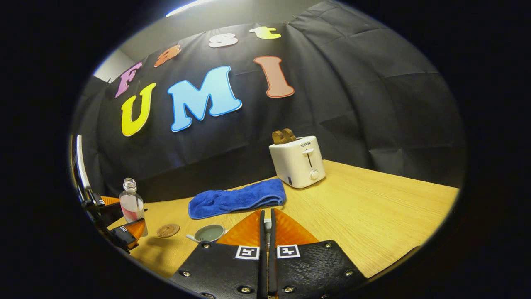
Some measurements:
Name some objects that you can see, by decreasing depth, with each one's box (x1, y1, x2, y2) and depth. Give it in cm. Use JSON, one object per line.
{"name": "colorful letter", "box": [253, 56, 295, 98], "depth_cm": 65.1}
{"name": "colorful letter", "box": [168, 66, 242, 132], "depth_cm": 57.3}
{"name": "blue towel", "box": [188, 179, 286, 219], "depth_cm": 38.4}
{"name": "white toaster", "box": [269, 136, 325, 188], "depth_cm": 37.9}

